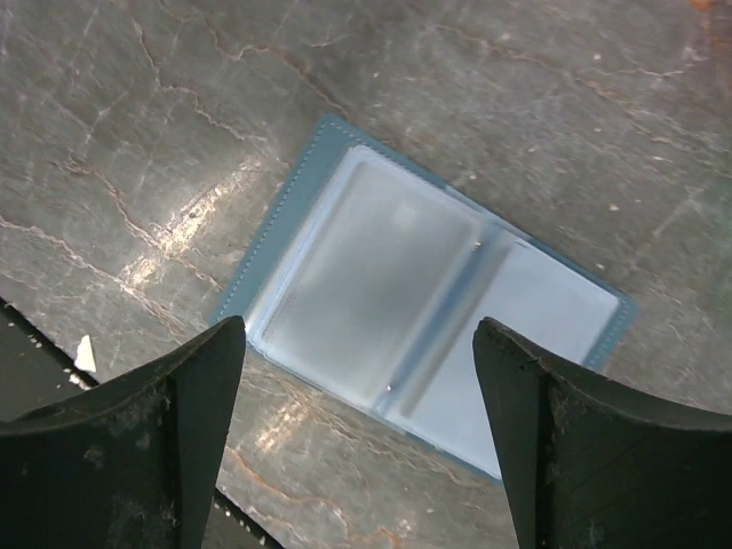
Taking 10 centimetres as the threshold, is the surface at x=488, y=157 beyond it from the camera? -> Yes
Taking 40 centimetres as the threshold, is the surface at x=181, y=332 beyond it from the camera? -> No
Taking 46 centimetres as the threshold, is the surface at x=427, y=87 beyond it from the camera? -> No
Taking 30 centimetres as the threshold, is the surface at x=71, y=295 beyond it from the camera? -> No
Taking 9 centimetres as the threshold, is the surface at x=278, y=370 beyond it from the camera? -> Yes
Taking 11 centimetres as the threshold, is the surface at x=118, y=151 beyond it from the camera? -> Yes
